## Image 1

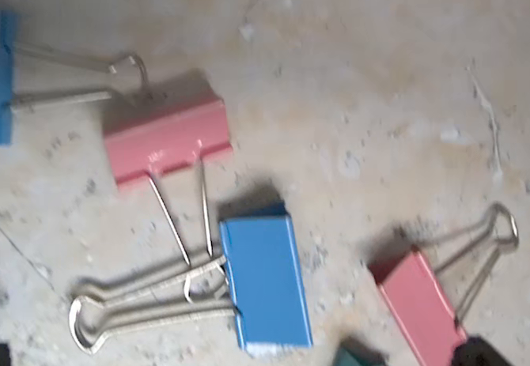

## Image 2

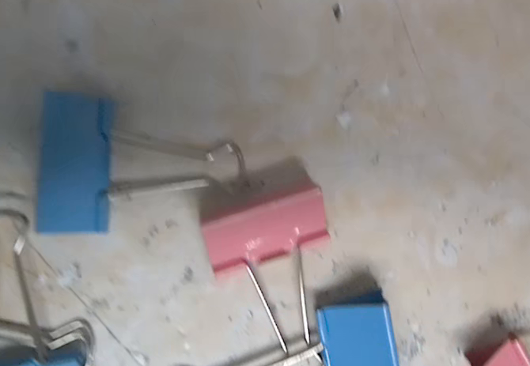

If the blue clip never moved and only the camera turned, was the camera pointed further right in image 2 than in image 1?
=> no
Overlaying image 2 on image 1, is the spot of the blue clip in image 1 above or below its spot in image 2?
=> above
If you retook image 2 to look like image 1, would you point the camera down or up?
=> down
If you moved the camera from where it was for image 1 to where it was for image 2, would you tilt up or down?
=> up
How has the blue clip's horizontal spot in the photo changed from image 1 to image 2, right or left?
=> right
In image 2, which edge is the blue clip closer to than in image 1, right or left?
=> right
